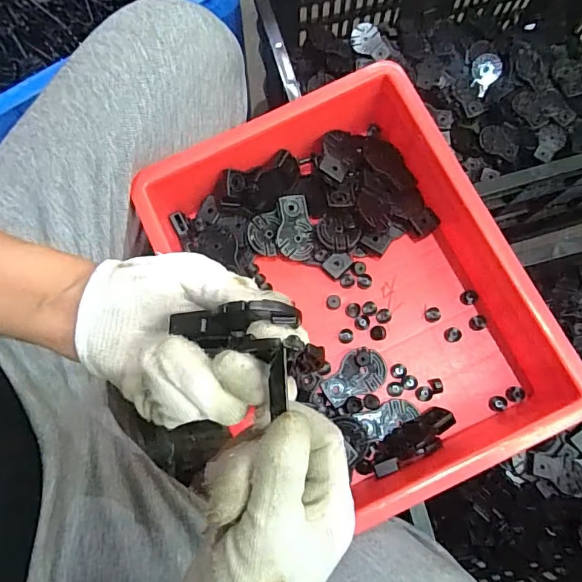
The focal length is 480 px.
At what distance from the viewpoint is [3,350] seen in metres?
0.378

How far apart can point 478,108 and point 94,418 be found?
64.5cm

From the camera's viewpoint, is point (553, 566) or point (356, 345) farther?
point (553, 566)

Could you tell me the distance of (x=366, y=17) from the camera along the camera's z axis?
2.248 ft

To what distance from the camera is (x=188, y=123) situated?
1.374 feet

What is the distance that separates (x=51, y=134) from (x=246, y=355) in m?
0.289

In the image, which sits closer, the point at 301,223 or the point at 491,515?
the point at 301,223

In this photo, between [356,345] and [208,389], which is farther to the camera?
[356,345]

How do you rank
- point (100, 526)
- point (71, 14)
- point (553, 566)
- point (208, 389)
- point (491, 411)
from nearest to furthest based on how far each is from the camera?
point (208, 389), point (100, 526), point (491, 411), point (553, 566), point (71, 14)

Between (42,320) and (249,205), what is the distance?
0.784ft

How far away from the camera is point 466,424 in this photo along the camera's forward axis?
0.437 meters

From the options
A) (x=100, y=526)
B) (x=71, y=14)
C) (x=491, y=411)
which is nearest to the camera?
(x=100, y=526)

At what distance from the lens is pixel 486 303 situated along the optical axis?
0.445 meters

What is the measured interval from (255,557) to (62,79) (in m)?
0.385

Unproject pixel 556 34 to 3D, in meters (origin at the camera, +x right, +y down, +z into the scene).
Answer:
(0.421, -0.405, 0.746)

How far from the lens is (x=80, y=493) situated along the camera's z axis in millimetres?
387

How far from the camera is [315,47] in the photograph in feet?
2.303

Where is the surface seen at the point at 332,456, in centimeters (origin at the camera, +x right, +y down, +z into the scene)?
(2.0, 8.0, 23.3)

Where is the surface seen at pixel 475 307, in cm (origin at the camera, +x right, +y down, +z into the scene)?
(17.6, 1.6, 45.4)

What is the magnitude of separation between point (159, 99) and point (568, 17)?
0.706 meters

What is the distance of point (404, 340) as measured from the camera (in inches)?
17.97

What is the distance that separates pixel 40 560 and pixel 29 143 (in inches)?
12.35

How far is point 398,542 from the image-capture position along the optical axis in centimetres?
35.5
